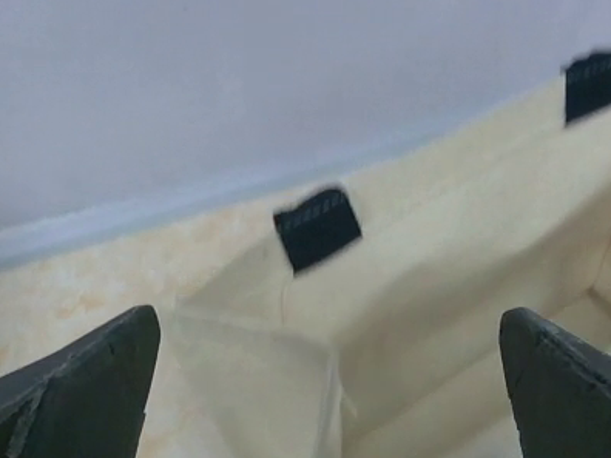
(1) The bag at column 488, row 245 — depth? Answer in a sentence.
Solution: Seen from the camera, the bag at column 488, row 245 lies at a depth of 35.0 centimeters.
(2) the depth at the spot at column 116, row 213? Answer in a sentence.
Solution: The distance between the camera and the spot at column 116, row 213 comes out to 60.0 centimeters.
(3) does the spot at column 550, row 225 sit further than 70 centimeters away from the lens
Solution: no
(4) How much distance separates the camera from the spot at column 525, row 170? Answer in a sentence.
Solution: The spot at column 525, row 170 appears at a camera distance of 32.9 centimeters.
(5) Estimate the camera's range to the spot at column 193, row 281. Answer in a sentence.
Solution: Seen from the camera, the spot at column 193, row 281 lies at a depth of 54.9 centimeters.
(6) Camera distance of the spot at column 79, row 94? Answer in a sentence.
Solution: Seen from the camera, the spot at column 79, row 94 lies at a depth of 50.6 centimeters.
